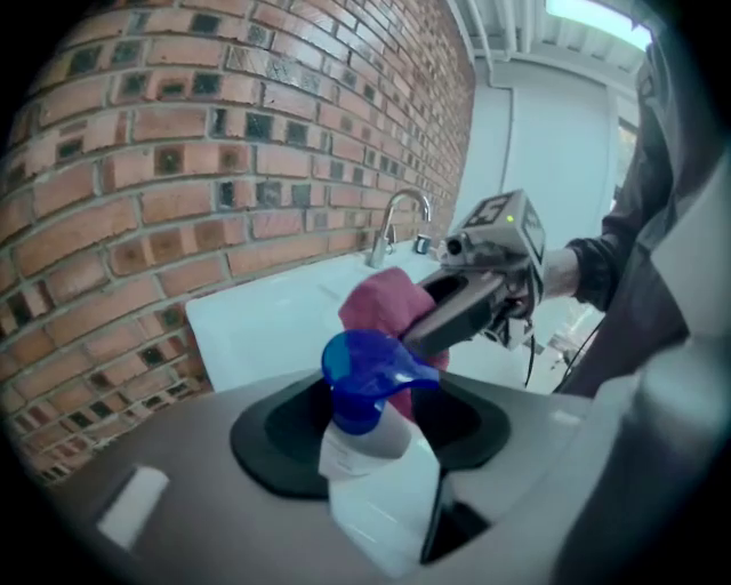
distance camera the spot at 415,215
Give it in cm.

Roughly 82.0 cm.

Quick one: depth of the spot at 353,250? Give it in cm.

Roughly 54.2 cm.

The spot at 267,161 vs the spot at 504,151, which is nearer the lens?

The spot at 267,161.

